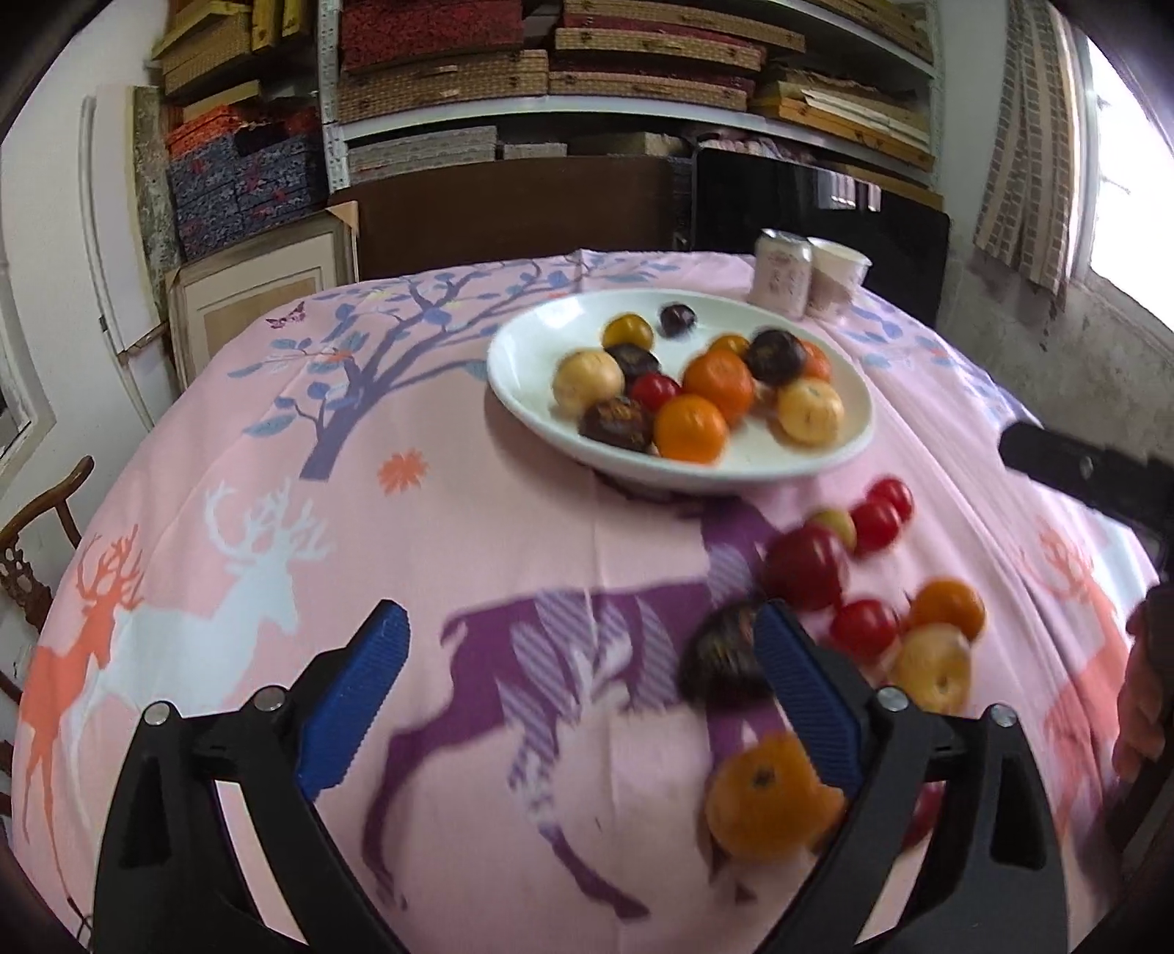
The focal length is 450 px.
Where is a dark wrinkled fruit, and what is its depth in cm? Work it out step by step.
Location: (617, 422)
Edge pixels: (586, 411), (652, 432)
Span in pixels = sqrt((652 - 586)^2 + (432 - 411)^2) = 69 px
Actual span ≈ 3.5 cm
Depth = focal length * actual span / span in pixels = 450 * 3.5 / 69 = 22.8 cm
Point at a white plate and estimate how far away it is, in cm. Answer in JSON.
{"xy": [527, 349], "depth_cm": 30.9}
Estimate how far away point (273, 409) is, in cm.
29.9
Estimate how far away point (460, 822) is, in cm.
11.4
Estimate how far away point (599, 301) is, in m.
0.364
